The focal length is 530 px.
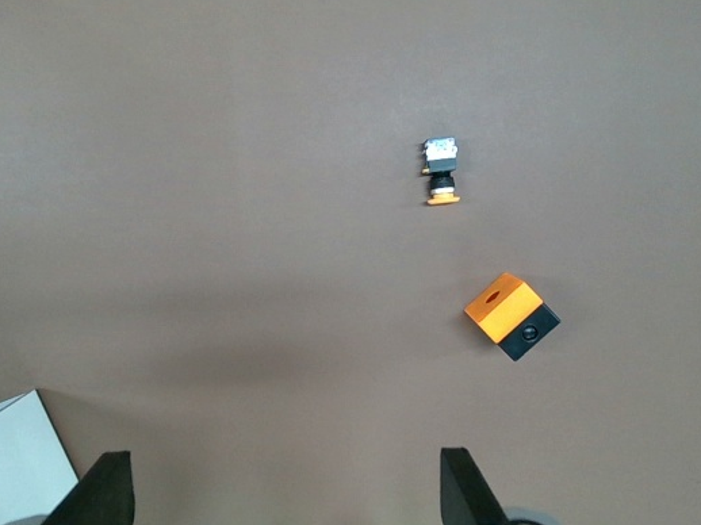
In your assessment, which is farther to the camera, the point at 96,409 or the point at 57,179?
the point at 96,409

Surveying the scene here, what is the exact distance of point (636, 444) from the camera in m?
0.706

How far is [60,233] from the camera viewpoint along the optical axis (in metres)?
0.660

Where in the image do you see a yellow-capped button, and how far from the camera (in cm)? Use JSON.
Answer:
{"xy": [439, 169], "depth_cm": 62.8}

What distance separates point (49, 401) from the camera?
2.260 ft

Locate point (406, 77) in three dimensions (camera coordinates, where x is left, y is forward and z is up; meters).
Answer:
(-0.067, 0.638, 0.223)

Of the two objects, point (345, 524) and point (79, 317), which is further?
point (345, 524)

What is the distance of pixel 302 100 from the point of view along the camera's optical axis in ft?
2.102

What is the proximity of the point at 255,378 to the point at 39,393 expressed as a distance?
0.982 feet

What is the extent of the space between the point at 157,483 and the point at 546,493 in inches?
20.95

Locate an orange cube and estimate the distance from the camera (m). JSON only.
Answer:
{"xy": [512, 317], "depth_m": 0.603}

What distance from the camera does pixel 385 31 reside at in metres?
0.631

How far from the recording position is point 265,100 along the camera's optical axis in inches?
25.22

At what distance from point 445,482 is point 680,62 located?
2.241 feet

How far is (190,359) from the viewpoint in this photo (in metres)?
0.684

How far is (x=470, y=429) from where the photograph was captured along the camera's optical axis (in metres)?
0.701

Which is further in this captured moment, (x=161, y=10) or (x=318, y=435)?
(x=318, y=435)

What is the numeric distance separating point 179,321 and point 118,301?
0.279ft

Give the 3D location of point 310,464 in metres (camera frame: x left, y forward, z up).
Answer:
(0.055, 0.707, -0.276)
